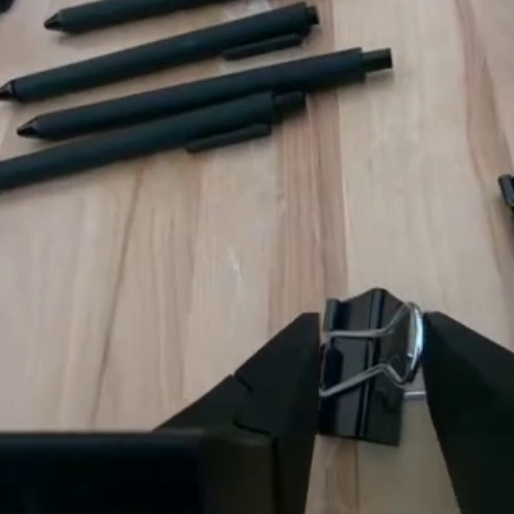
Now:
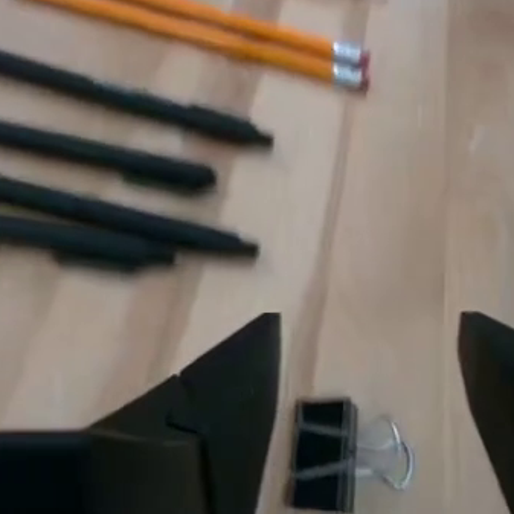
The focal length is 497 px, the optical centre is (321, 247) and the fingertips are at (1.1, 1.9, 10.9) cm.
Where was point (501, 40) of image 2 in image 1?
out of view
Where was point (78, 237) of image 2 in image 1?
[203, 120]
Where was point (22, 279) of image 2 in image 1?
[167, 182]
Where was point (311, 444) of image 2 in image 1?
out of view
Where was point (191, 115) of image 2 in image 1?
out of view
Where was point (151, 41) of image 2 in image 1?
out of view
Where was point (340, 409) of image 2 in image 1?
out of view
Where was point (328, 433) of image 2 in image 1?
out of view
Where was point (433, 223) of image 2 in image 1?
out of view
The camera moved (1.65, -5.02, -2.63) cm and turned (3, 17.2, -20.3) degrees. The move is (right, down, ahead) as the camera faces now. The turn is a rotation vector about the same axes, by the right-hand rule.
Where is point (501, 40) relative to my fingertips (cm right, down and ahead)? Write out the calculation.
In image 1: out of view, so can't triangulate
Depth: about 28.0 cm
Right of the camera = (x - centre x) * depth / focal length = (501 - 321) * 28.0 / 497 = 10.1 cm
Down from the camera = (y - centre y) * depth / focal length = (40 - 247) * 28.0 / 497 = -11.7 cm
Offset = (right, down, depth) - fingertips = (10.1, -11.7, 28.0) - (1.1, 1.9, 10.9) = (9.0, -13.6, 17.1) cm
Would closing now pinch that exact spot? no
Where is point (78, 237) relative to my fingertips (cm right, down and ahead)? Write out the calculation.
In image 1: (203, 120)
Lens distortion: small
With the camera's turn undone = (203, 120) rotated by (-3, -17.2, 20.3) degrees = (90, 71)
Disparity in y = 71 - 237 = -166 px
Pixels from centre = 71 - 247 = -176 px
Depth = (focal length * move down - pixels from centre * move ahead) / disparity = (497 * (-5.02) - (-176) * (-2.63)) / (-166) = (-2494.94 - 462.88) / (-166) = -2957.82 / (-166) = 17.8 cm
Right of the camera = (x - centre x) * depth / focal length = (78 - 321) * 17.8 / 497 = -8.7 cm
Down from the camera = (y - centre y) * depth / focal length = (237 - 247) * 17.8 / 497 = -0.4 cm
Offset = (right, down, depth) - fingertips = (-8.7, -0.4, 17.8) - (1.1, 1.9, 10.9) = (-9.8, -2.3, 6.9) cm
Would closing now pinch that exact spot? no
